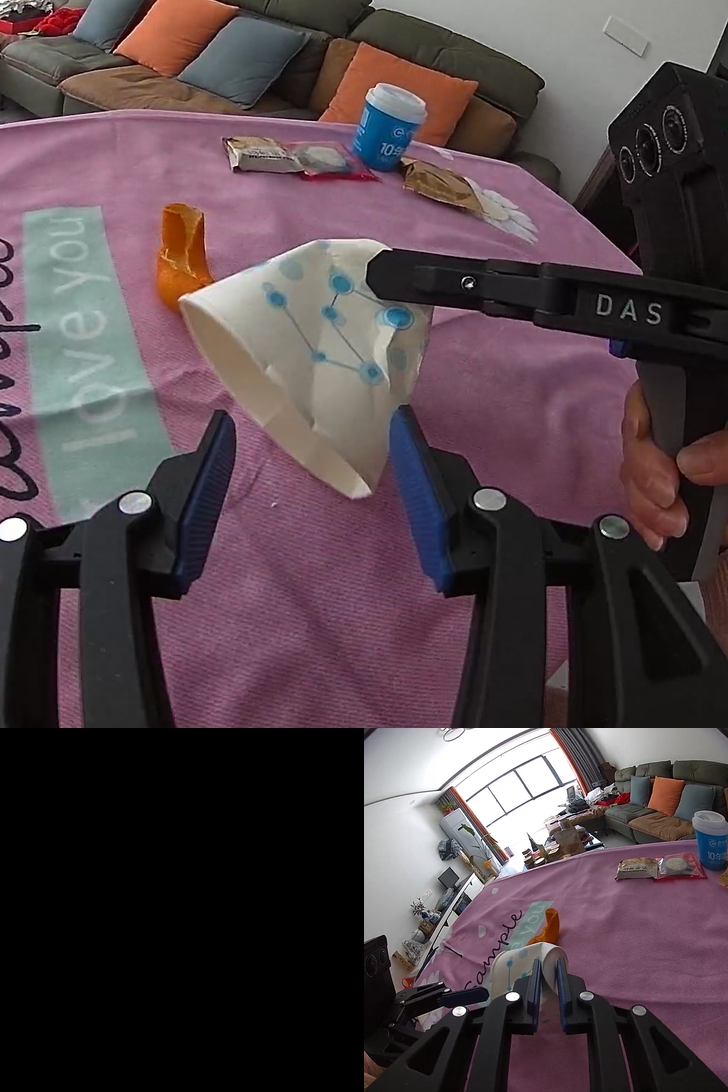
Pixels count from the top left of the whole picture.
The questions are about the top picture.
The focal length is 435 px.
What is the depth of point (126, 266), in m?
0.202
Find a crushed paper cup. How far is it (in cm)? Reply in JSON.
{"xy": [316, 340], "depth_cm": 14.3}
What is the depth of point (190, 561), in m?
0.070
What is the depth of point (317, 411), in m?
0.129
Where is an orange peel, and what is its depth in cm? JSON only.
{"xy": [182, 263], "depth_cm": 19.0}
